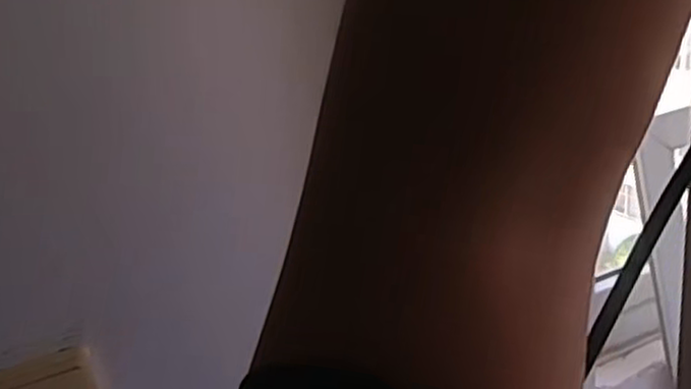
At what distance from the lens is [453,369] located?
14.5 centimetres

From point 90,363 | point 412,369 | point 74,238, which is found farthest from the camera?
point 74,238

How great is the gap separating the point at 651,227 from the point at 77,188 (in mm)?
424

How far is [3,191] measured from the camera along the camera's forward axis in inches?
17.76

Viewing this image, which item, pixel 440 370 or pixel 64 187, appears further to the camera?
pixel 64 187

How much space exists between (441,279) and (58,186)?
1.362 feet

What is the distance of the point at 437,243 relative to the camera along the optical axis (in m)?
0.148

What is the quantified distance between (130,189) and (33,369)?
0.167 m

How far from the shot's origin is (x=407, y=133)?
0.150 metres

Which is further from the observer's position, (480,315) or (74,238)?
(74,238)

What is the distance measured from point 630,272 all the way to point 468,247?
0.261 ft

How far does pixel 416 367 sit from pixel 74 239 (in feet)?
1.420

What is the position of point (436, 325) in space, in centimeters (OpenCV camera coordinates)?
(1.9, 2.8, 14.6)

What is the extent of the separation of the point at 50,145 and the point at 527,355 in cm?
41.6

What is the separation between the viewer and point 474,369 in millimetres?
146

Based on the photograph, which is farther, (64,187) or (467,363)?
(64,187)

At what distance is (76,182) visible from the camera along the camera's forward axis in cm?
50.5

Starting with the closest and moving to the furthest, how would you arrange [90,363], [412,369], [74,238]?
[412,369] < [90,363] < [74,238]

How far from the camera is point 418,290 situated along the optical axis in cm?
14.7

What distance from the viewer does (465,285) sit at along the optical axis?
14.8 centimetres

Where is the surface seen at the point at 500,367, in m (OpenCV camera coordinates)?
(0.033, 0.037, 0.146)

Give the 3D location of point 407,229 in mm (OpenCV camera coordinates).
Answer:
(13, 8, 149)

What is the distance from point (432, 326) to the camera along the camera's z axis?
0.479 ft
